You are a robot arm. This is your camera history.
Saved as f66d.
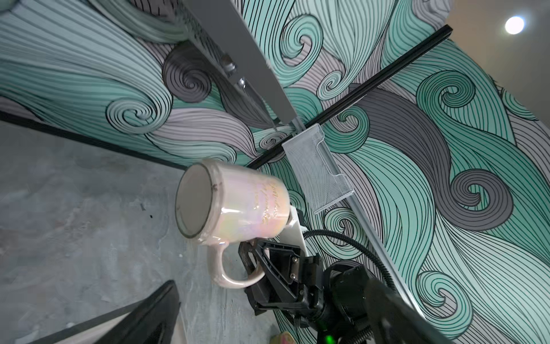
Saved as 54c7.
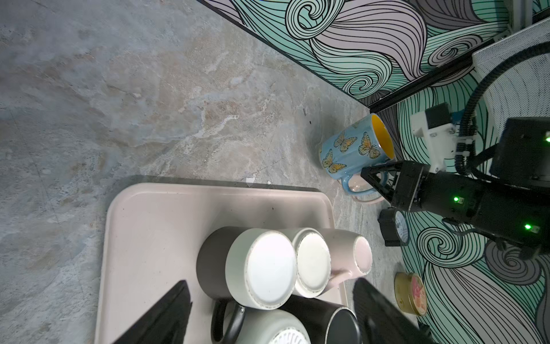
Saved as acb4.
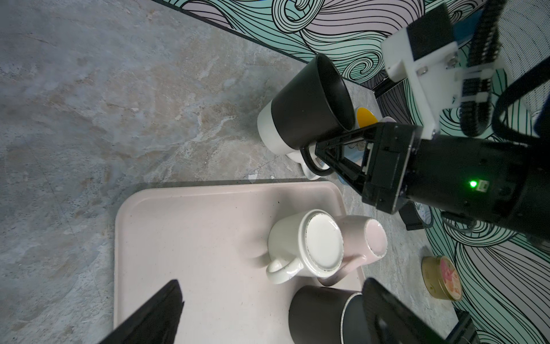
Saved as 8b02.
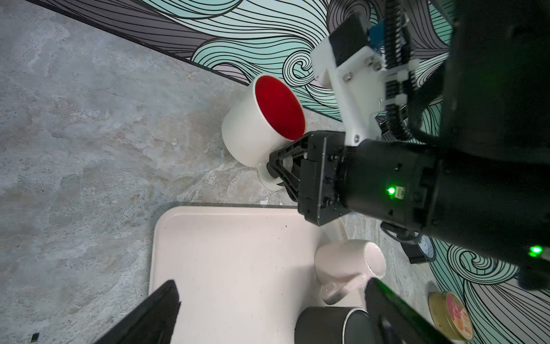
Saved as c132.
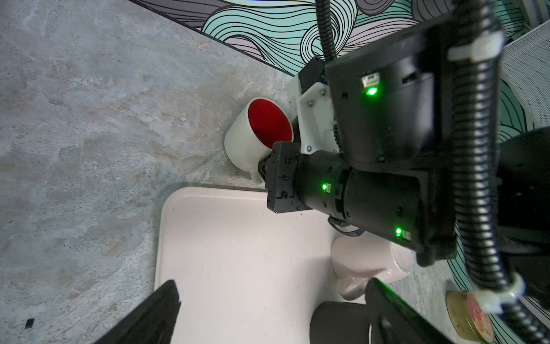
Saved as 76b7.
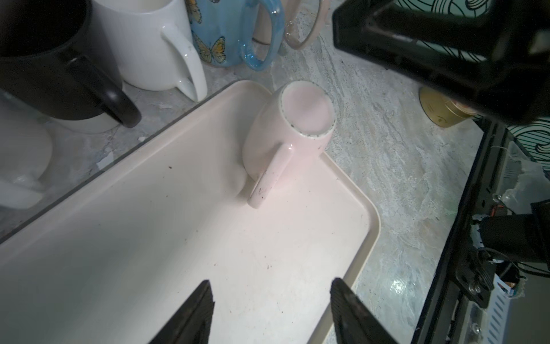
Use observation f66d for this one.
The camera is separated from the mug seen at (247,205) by 19.6 cm.
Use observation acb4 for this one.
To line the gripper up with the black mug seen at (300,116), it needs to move 3.6 cm to the right.
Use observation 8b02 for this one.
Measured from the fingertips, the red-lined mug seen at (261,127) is 15.1 cm away.
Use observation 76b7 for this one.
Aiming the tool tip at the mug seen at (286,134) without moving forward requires 1.3 cm to the right and 4.8 cm up.
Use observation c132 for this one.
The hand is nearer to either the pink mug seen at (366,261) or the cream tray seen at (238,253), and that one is the cream tray.
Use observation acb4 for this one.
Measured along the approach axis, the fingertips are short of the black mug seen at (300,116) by 16.5 cm.
